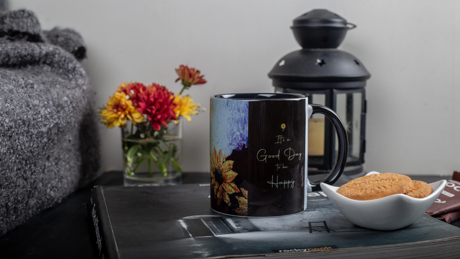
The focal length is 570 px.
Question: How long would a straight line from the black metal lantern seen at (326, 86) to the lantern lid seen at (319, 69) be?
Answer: ~22 mm.

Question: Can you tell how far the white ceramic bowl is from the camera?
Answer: ~450 mm.

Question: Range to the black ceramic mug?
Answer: ~482 mm.

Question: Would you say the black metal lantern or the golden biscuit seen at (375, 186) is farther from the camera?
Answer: The black metal lantern.

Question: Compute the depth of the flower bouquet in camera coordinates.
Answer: ~686 mm.

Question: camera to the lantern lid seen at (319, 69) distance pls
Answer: ~653 mm.

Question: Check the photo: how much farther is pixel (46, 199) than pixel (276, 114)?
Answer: ~121 mm.

